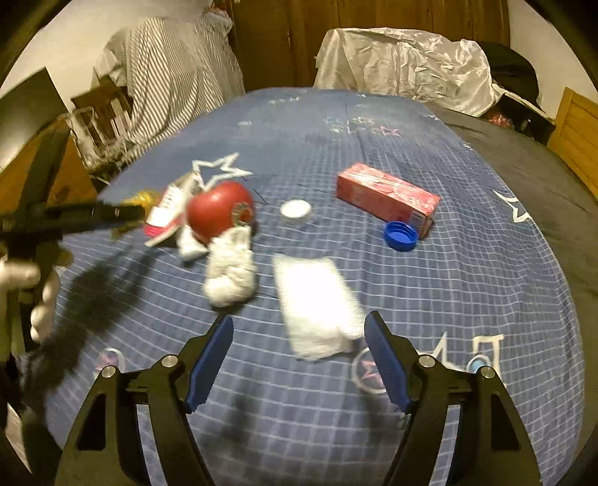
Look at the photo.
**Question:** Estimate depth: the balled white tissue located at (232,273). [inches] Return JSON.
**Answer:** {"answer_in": 6.8}

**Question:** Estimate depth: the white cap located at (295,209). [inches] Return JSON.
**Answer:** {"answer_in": 10.3}

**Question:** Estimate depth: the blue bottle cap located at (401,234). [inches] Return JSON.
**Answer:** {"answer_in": 9.0}

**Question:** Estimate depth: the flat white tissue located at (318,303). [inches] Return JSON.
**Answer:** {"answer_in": 6.2}

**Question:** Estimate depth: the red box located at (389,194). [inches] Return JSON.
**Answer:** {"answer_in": 9.4}

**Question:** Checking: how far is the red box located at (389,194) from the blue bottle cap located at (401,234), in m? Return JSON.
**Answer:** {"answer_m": 0.048}

